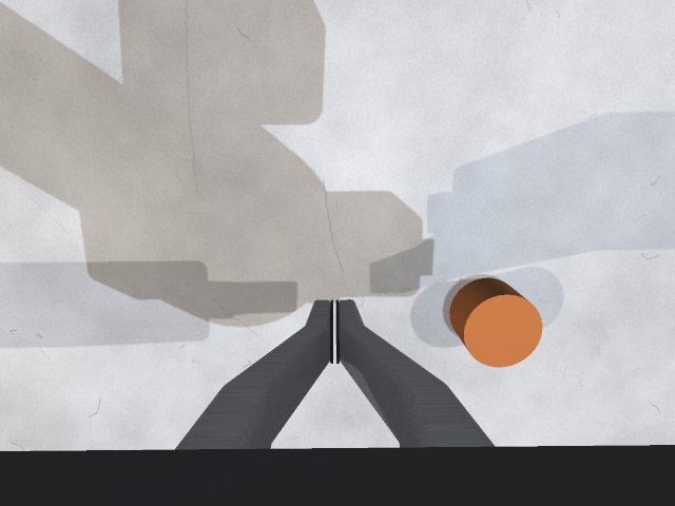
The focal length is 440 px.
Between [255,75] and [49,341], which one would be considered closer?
[255,75]

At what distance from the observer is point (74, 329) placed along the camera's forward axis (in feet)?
0.614

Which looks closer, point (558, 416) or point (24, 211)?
point (24, 211)

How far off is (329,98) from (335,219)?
0.047 meters

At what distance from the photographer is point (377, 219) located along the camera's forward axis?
178 mm

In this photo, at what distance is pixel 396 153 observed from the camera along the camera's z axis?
0.562ft

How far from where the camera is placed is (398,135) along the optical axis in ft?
0.557

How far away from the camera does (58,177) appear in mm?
171

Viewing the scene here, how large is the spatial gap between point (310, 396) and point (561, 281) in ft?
0.394

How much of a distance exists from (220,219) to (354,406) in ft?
0.336

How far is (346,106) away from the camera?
0.547ft

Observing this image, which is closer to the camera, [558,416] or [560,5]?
[560,5]

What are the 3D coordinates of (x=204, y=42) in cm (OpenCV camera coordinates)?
(-4.9, -7.7, 16.0)

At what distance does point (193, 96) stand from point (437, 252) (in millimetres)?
113

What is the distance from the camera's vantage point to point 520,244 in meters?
0.182

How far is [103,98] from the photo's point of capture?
0.164m

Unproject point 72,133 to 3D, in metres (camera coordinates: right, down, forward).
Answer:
(-0.101, -0.046, 0.167)
